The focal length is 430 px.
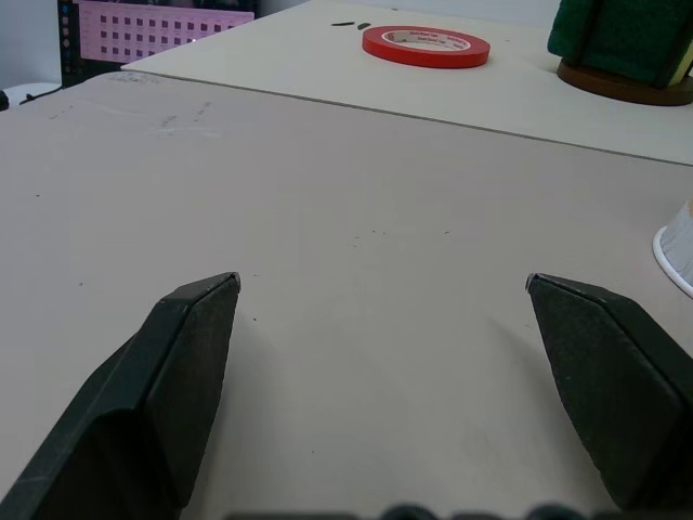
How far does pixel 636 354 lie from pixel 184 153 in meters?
0.203

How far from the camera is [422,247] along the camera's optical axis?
161mm

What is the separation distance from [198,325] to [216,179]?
0.129m

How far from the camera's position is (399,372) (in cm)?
11.5

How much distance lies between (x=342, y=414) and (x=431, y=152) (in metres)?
0.168

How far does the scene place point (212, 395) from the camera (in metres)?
0.082

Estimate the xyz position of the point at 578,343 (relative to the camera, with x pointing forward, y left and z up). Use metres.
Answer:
(0.082, -0.045, -0.016)

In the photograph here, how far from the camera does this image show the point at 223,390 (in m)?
0.107

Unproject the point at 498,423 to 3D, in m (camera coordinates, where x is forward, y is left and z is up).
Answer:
(0.105, -0.037, -0.040)

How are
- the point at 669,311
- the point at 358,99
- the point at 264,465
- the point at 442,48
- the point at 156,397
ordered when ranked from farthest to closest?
the point at 442,48
the point at 358,99
the point at 669,311
the point at 264,465
the point at 156,397

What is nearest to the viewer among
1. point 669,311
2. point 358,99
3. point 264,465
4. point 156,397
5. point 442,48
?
point 156,397

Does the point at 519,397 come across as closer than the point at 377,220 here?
Yes

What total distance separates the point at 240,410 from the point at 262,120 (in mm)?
192

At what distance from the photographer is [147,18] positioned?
2.616 ft

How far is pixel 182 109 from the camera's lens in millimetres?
255

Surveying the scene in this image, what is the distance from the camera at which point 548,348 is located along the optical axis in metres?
0.095

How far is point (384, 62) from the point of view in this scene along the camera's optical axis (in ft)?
1.265

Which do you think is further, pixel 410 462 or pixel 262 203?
pixel 262 203

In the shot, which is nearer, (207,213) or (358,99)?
(207,213)

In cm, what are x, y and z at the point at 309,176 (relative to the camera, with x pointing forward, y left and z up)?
(20.0, 1.8, 4.0)

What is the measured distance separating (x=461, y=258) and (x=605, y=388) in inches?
3.45

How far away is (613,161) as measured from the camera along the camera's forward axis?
0.792ft

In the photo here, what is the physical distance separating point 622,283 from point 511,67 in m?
0.316
